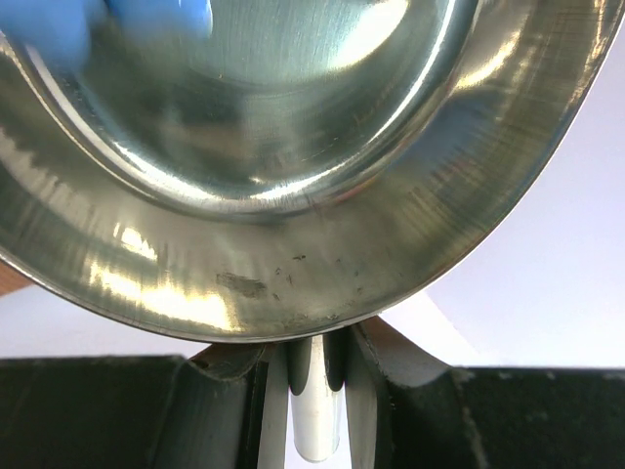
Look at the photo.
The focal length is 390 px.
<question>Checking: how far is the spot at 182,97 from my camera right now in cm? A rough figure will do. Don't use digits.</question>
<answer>eleven centimetres</answer>
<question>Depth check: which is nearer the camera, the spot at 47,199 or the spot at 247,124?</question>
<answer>the spot at 47,199</answer>
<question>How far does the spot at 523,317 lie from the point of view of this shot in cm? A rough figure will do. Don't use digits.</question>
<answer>fifty-nine centimetres</answer>
